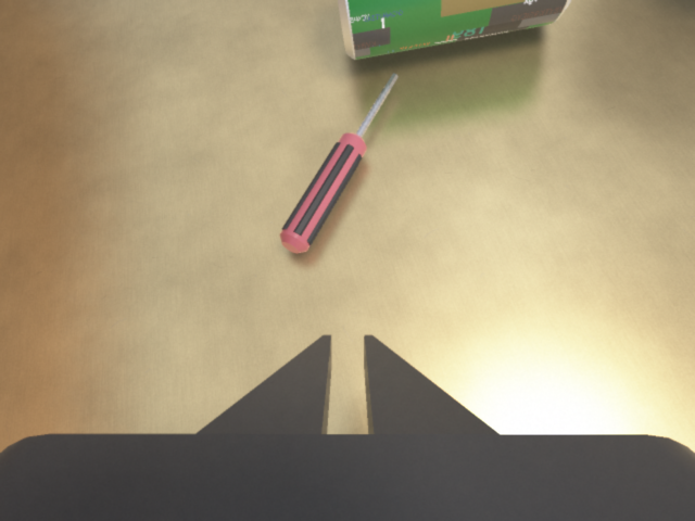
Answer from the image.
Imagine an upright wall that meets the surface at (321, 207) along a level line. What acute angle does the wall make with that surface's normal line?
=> Approximately 53°
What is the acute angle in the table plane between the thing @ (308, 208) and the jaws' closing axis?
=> Approximately 63°
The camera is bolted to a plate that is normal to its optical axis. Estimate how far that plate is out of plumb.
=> Approximately 62°
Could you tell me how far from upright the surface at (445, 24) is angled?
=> Approximately 9°
